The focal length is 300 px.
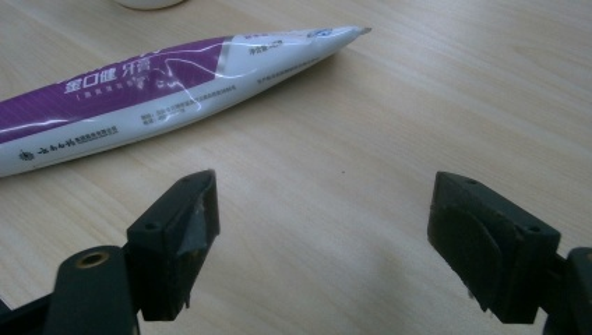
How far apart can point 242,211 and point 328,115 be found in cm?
6.7

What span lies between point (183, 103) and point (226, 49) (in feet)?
0.107

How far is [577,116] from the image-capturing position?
159 millimetres

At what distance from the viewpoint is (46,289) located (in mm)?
120

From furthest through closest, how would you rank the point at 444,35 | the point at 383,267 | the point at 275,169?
the point at 444,35
the point at 275,169
the point at 383,267

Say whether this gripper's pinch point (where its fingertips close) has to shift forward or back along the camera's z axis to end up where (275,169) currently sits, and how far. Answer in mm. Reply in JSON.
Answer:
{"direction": "forward", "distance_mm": 33}

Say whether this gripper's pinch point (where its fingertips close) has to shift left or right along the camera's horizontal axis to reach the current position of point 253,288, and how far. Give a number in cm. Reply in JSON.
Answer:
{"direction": "left", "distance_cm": 2.5}

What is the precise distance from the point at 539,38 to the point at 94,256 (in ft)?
0.826

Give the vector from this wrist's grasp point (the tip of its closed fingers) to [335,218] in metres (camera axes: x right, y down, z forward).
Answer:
(0.009, 0.016, 0.021)

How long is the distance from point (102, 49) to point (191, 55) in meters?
0.086

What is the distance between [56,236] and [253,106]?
0.107 metres

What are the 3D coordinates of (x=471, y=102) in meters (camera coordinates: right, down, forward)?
(0.096, -0.035, 0.164)

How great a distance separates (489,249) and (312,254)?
2.77 inches

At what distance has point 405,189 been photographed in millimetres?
140

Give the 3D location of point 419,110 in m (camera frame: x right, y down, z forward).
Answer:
(0.066, -0.030, 0.161)

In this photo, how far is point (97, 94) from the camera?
133 millimetres

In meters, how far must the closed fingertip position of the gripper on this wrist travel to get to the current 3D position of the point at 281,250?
0.035

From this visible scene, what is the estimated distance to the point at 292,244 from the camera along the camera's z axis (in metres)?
0.128

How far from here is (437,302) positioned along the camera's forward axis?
0.385 ft

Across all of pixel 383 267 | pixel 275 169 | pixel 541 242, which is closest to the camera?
pixel 541 242

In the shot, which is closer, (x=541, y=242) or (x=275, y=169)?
(x=541, y=242)

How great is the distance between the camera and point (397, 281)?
12.1cm

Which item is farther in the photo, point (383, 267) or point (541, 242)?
point (383, 267)

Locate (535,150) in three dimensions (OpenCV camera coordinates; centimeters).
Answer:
(11.9, -0.9, 14.9)

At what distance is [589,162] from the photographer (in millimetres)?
146

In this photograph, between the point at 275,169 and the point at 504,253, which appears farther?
the point at 275,169

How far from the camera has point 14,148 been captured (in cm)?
12.6
